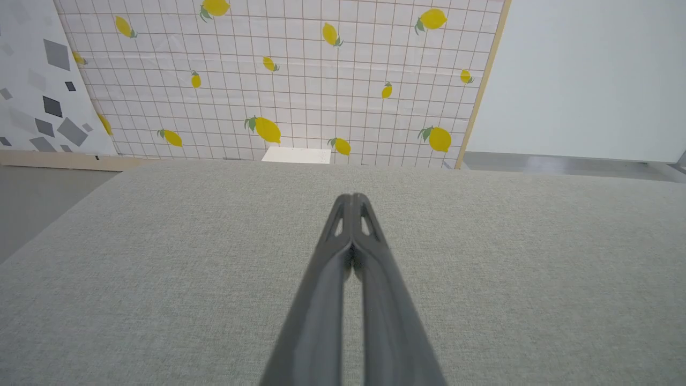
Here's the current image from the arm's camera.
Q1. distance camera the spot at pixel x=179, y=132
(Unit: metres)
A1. 0.918

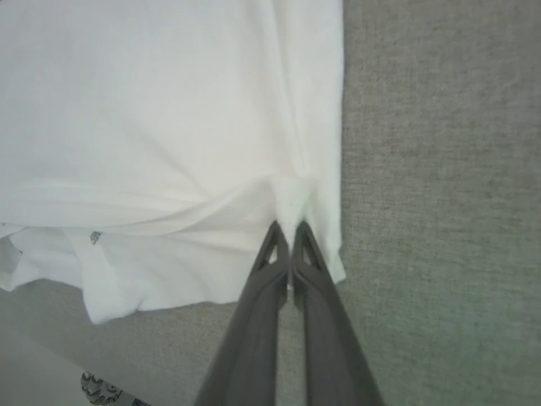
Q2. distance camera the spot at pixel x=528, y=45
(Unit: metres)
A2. 0.065

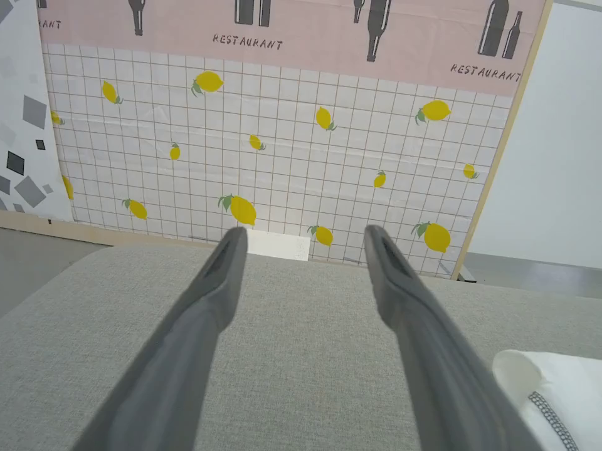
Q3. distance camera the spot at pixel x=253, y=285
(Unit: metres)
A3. 0.374

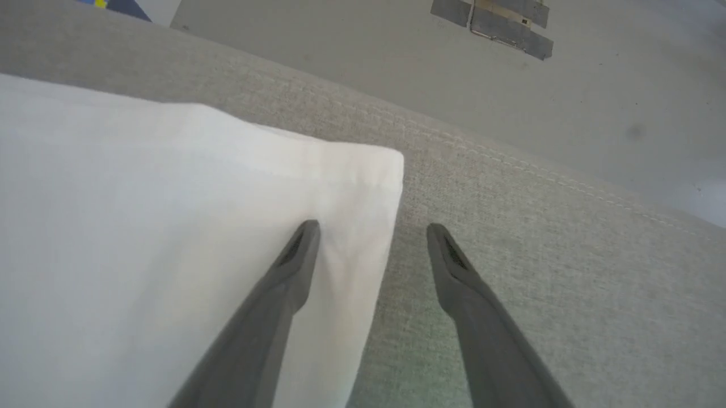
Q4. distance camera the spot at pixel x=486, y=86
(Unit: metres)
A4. 0.493

